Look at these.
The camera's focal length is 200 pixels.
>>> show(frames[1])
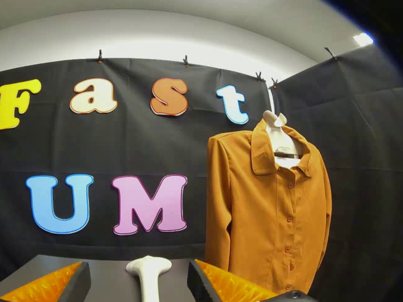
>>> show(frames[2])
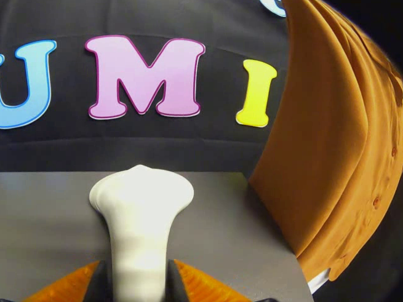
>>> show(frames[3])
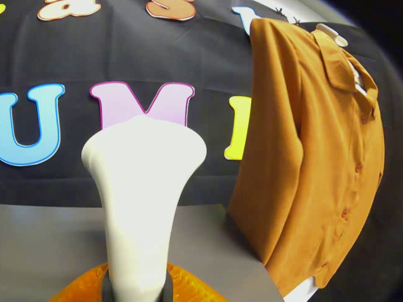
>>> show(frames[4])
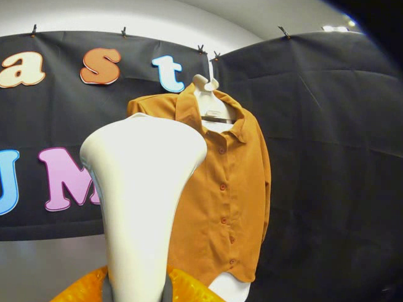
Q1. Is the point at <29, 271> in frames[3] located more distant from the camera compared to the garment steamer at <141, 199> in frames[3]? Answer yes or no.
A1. Yes

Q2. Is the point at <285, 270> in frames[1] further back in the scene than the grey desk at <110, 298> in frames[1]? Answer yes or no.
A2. Yes

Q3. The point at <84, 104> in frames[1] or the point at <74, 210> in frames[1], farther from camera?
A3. point at <84, 104> in frames[1]

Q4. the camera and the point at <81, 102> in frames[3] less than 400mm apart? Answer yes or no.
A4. No

